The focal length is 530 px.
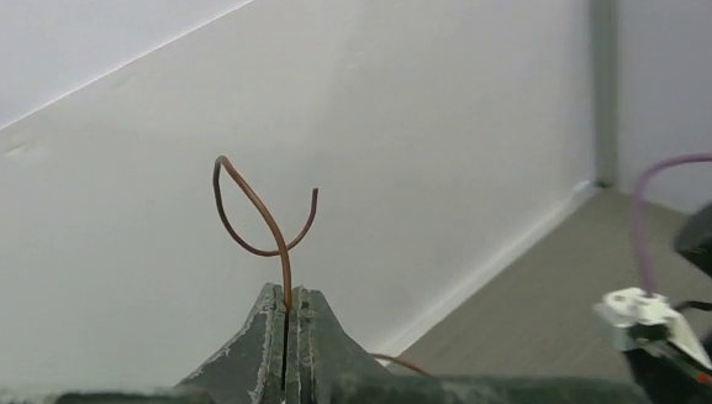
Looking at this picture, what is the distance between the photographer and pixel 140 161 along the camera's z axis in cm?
56.9

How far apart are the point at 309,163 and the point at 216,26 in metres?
0.209

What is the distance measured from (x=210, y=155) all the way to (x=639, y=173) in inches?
31.85

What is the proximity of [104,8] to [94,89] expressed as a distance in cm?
7.9

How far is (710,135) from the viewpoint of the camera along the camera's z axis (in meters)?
0.897

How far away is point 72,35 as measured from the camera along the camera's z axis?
1.618 feet

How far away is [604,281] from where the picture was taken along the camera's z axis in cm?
88.9

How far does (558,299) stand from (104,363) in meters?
0.686

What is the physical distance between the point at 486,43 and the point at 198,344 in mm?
597

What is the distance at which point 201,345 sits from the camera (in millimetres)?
694

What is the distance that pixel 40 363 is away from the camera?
57.4cm

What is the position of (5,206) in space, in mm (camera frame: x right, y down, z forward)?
(-354, 4, 504)

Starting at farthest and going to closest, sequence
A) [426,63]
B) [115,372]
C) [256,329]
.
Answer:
[426,63]
[115,372]
[256,329]

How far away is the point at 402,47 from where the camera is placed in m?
0.727

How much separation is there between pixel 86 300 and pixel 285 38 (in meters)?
0.381

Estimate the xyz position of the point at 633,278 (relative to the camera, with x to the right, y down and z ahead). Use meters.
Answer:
(0.434, 0.122, 0.876)

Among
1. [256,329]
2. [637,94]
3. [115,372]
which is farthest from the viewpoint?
[637,94]

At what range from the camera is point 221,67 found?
0.589m

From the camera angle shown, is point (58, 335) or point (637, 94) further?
point (637, 94)

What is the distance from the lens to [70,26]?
0.490 metres

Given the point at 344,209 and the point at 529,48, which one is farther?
the point at 529,48

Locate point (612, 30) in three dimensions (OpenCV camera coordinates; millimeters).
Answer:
(416, -279, 927)
